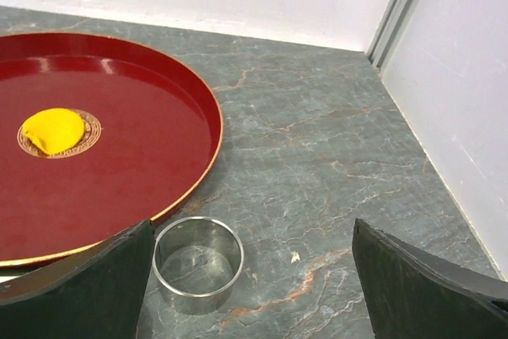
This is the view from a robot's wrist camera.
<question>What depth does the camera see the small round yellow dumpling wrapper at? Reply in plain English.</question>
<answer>I'd estimate 30.7 cm.</answer>
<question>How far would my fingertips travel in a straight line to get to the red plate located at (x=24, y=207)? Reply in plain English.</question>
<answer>20.5 cm in a straight line.</answer>
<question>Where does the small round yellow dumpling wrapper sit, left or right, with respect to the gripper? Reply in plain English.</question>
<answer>Looks like left.</answer>
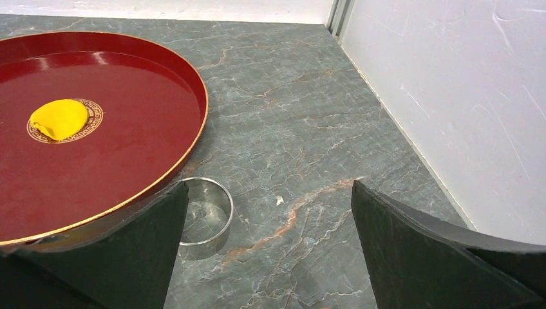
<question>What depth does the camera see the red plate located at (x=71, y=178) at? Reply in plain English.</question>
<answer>I'd estimate 25.1 cm.</answer>
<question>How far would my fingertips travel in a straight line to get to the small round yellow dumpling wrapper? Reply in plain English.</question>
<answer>26.7 cm in a straight line.</answer>
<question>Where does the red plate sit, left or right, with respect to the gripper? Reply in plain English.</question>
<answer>Looks like left.</answer>
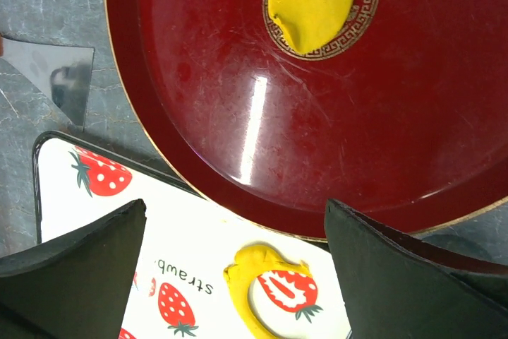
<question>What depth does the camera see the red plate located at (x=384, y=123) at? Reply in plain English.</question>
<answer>I'd estimate 18.9 cm.</answer>
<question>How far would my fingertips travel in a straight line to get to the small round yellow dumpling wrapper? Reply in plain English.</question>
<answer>12.5 cm in a straight line.</answer>
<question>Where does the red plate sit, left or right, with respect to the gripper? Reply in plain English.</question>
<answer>Looks like right.</answer>
